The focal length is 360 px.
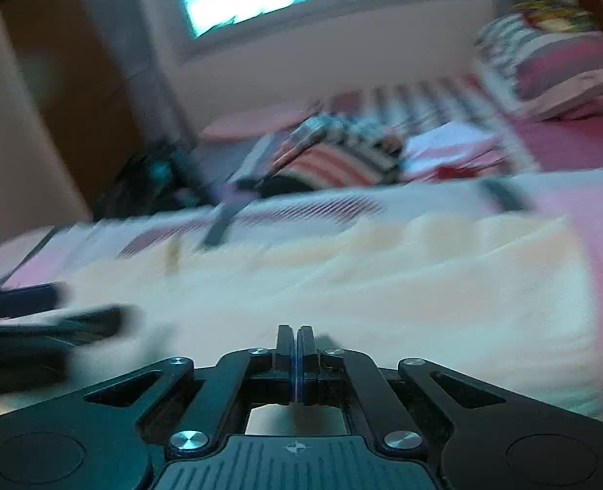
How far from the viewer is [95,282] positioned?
0.306m

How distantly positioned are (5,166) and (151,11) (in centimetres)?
137.7

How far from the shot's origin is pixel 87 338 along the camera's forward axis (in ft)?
0.458

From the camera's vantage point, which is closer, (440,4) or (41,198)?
(440,4)

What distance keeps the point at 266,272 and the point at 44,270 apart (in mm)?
317

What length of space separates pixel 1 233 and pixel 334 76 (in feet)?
7.138

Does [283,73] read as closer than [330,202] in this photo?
No

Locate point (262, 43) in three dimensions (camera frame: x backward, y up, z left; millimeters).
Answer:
(-1534, 957, 184)

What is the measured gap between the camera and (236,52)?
61.95 inches

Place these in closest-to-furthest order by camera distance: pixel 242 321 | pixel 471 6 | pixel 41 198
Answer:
pixel 242 321 → pixel 471 6 → pixel 41 198

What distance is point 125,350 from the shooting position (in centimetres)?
21.9

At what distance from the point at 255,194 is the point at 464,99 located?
867mm

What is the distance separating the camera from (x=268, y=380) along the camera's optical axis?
0.093m

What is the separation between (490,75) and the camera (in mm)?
1130

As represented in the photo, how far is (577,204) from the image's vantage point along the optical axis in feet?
0.691

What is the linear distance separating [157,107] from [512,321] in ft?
6.062

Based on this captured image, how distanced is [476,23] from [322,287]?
1.677 m

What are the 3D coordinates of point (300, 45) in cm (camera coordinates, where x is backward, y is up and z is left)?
(-151.3, 92.8, 0.3)

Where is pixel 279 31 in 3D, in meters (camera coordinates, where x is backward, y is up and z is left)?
(-1.491, 0.997, 0.103)

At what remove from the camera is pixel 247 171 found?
1118mm

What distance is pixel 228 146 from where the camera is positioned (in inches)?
54.64

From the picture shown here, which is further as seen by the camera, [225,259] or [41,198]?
[41,198]

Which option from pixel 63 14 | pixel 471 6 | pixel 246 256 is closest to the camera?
pixel 246 256
